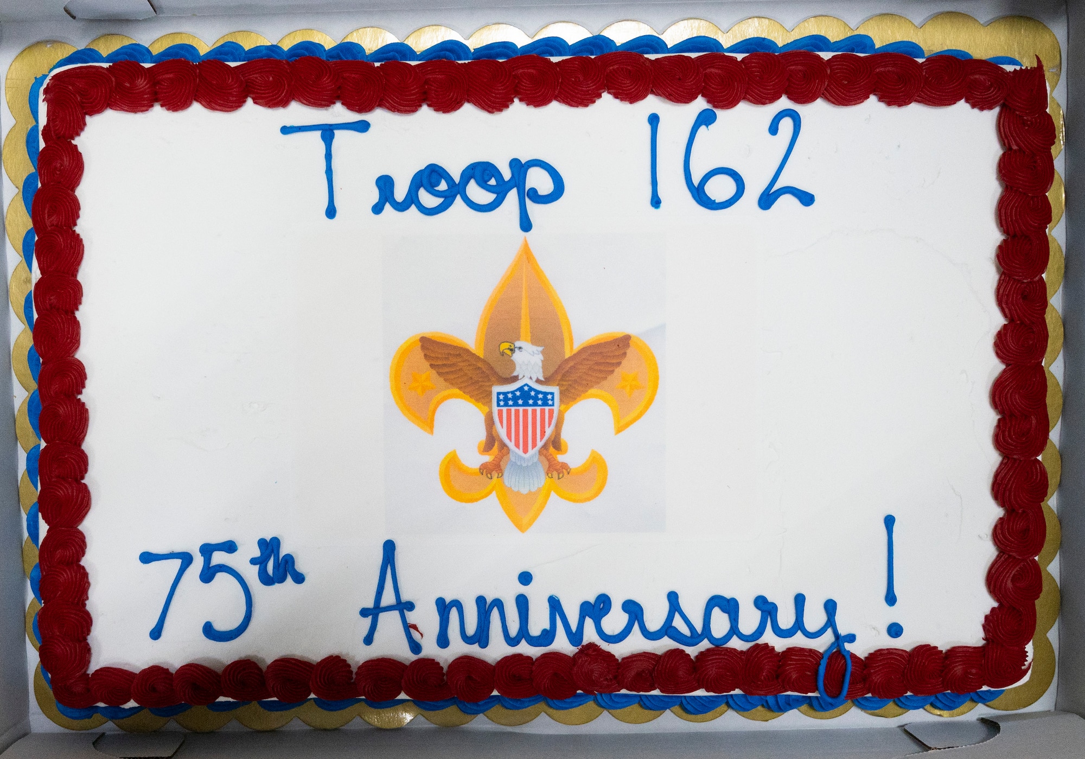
the red icing border located at (495,96) measured length ... 44 cm
